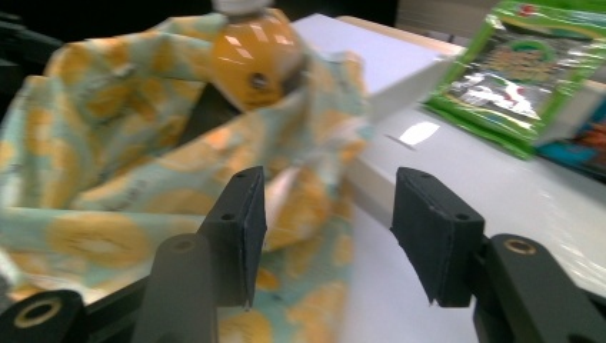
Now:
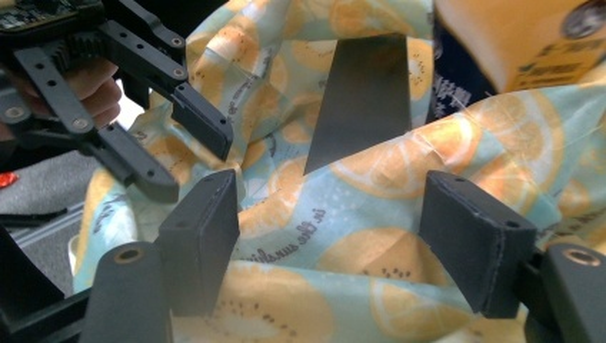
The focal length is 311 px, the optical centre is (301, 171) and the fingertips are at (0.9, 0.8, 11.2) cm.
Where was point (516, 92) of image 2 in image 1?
[249, 113]
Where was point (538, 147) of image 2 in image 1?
[257, 139]
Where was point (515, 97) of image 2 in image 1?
[248, 115]
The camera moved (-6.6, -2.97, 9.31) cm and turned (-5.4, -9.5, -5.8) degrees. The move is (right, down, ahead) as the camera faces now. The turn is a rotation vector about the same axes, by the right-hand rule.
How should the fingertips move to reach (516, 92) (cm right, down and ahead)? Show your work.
In image 1: (249, 113)
Lens distortion: small
Corrected for the turn = (249, 113) rotated by (5.4, 9.5, 5.8) degrees = (308, 80)
Shift in x = 308 − 516 = -208 px
Pixels from centre = 308 − 301 = 7 px
Depth = (focal length × move right − pixels from centre × move ahead) / shift = (311 × (-6.6) − 7 × 9.31) / (-208) = (-2052.6 − 65.17) / (-208) = -2117.77 / (-208) = 10.2 cm
Right of the camera = (x − centre x) × depth / focal length = (516 − 301) × 10.2 / 311 = 7.1 cm
Down from the camera = (y − centre y) × depth / focal length = (92 − 171) × 10.2 / 311 = -2.6 cm
Offset = (right, down, depth) − fingertips = (7.1, -2.6, 10.2) − (0.9, 0.8, 11.2) = (6.2, -3.4, -1.0) cm
Between the fingers? no
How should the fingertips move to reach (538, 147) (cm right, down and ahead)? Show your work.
In image 1: (257, 139)
Lens distortion: small
Corrected for the turn = (257, 139) rotated by (5.4, 9.5, 5.8) degrees = (314, 108)
Shift in x = 314 − 538 = -224 px
Pixels from centre = 314 − 301 = 13 px
Depth = (focal length × move right − pixels from centre × move ahead) / shift = (311 × (-6.6) − 13 × 9.31) / (-224) = (-2052.6 − 121.03) / (-224) = -2173.63 / (-224) = 9.7 cm
Right of the camera = (x − centre x) × depth / focal length = (538 − 301) × 9.7 / 311 = 7.4 cm
Down from the camera = (y − centre y) × depth / focal length = (147 − 171) × 9.7 / 311 = -0.7 cm
Offset = (right, down, depth) − fingertips = (7.4, -0.7, 9.7) − (0.9, 0.8, 11.2) = (6.5, -1.5, -1.5) cm
Between the fingers? no
